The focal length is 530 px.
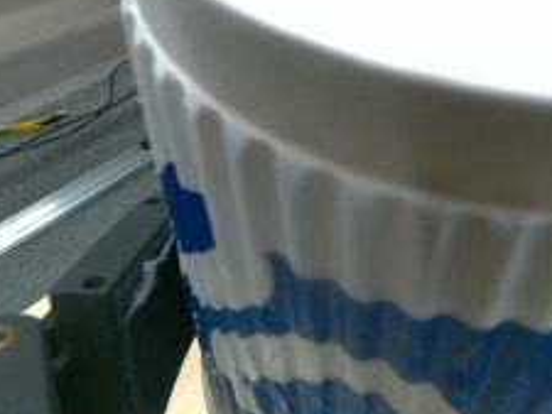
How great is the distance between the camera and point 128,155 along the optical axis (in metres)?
1.62

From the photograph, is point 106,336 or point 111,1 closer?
point 106,336

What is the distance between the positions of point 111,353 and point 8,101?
195.0cm

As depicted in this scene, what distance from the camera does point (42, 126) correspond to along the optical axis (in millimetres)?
1720

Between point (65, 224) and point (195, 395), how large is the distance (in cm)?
108.5

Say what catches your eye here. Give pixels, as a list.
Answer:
- cup (462,255)

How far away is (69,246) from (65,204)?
13.7 centimetres

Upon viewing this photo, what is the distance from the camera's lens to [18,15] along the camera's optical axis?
1.60 m

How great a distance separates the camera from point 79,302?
72 mm

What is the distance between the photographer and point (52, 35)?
2039mm

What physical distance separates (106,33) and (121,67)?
216 millimetres

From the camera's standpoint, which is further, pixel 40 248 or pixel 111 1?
pixel 111 1

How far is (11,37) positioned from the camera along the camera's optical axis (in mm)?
1628

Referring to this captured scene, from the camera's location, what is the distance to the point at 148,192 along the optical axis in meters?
1.55

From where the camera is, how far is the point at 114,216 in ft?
4.84

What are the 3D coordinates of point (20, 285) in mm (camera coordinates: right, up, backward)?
(-576, -177, -1305)

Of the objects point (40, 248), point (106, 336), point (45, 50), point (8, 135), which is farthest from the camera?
point (45, 50)

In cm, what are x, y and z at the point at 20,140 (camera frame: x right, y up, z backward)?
(-74.5, 19.8, -166.6)
